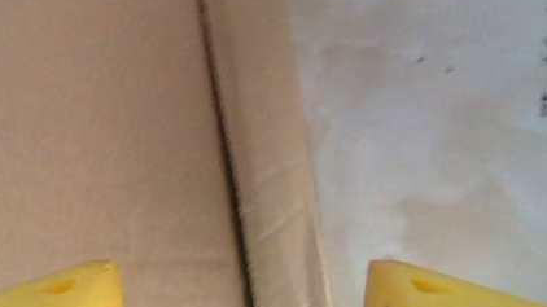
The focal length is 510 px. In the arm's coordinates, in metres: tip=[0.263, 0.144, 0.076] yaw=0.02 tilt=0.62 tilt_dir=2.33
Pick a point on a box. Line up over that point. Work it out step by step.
Box: pixel (78, 101)
Going straight down, the gripper lands at: (340, 209)
Gap right in the image ≈ -0.054 m
Gap up in the image ≈ 0.034 m
Image right, in the arm's axes = (cos(yaw), sin(yaw)) = (cos(0.02), sin(0.02)) = (1.000, 0.020)
Image up, in the arm's axes = (-sin(yaw), cos(yaw)) = (-0.020, 1.000)
Move = gap right × image right + gap up × image up = -0.054 × (1.000, 0.020) + 0.034 × (-0.020, 1.000) = (-0.055, 0.033) m
New position = tip + move = (0.263, 0.144) + (-0.055, 0.033) = (0.208, 0.177) m
Length of the move = √((-0.055)² + 0.033²) = 0.064 m
Lined up before the move (within 0.02 m)? 0.064 ≥ 0.02, so no
